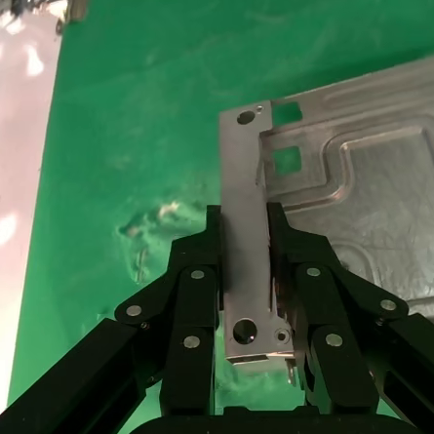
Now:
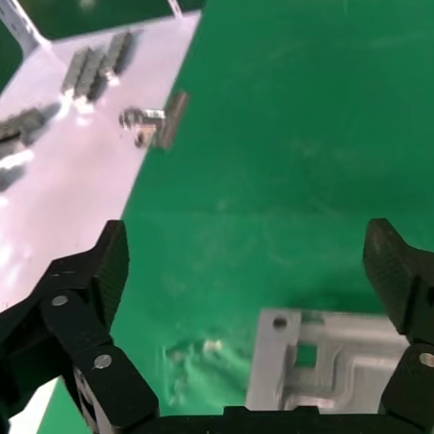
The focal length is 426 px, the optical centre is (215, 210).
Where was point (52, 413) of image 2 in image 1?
[24, 324]
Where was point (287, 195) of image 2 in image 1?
[219, 20]
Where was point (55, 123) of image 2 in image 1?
out of view
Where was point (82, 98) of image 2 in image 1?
[6, 14]
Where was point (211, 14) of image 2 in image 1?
out of view
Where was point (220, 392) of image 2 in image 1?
hidden
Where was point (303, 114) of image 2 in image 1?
out of view
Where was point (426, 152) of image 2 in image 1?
out of view
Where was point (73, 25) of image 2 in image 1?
out of view
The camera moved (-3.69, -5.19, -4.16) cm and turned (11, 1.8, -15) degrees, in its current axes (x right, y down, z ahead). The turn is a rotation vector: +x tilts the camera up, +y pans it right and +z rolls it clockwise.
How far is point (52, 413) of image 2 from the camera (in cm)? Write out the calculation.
Match in image 1: (24, 324)
Lens distortion: small
Without the rotation = (24, 324) rotated by (-11, -1.8, 15) degrees = (-41, 358)
Parallax in x = -41 - 52 = -93 px
Pixels from centre = -41 - 215 = -256 px
Depth = (focal length * move right - pixels from centre * move ahead) / parallax = (426 * (-3.69) - (-256) * (-4.16)) / (-93) = (-1571.94 - 1064.96) / (-93) = -2636.9 / (-93) = 28.4 cm
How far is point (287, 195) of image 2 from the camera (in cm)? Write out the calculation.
Match in image 1: (219, 20)
Lens distortion: small
Without the rotation = (219, 20) rotated by (-11, -1.8, 15) degrees = (242, 116)
Parallax in y = 116 - 195 = -79 px
Pixels from centre = 116 - 210 = -94 px
Depth = (focal length * move down - pixels from centre * move ahead) / parallax = (426 * (-5.19) - (-94) * (-4.16)) / (-79) = (-2210.94 - 391.04) / (-79) = -2601.98 / (-79) = 32.9 cm
